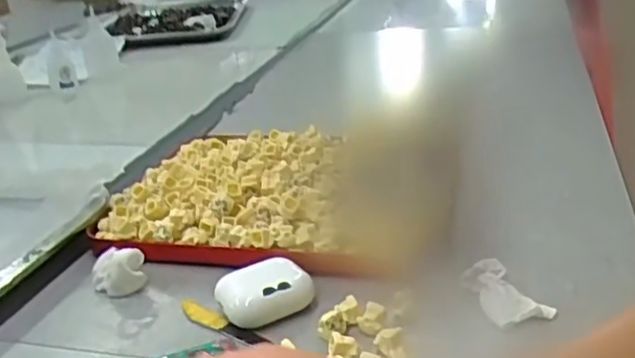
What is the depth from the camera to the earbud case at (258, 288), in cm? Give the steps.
Edge pixels: (222, 311), (310, 276)
True span across the line of sight ≈ 5.5 cm
Span in the image = √((310 − 222)² + (311 − 276)²) = 95 px
Focal length ≈ 660 px
Distance from the camera = focal length × true span ÷ span in the image = 660 × 5.5 ÷ 95 = 38.2 cm
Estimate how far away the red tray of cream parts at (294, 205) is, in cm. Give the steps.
Edge pixels: (111, 199), (451, 199)
True span across the line of sight ≈ 27.1 cm
Span in the image = 451 − 111 = 340 px
Distance from the camera = focal length × true span ÷ span in the image = 660 × 27.1 ÷ 340 = 52.6 cm
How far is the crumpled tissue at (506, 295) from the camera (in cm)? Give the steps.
Edge pixels: (482, 259), (551, 319)
True span across the line of sight ≈ 5.2 cm
Span in the image = √((551 − 482)² + (319 − 259)²) = 91 px
Distance from the camera = focal length × true span ÷ span in the image = 660 × 5.2 ÷ 91 = 37.7 cm
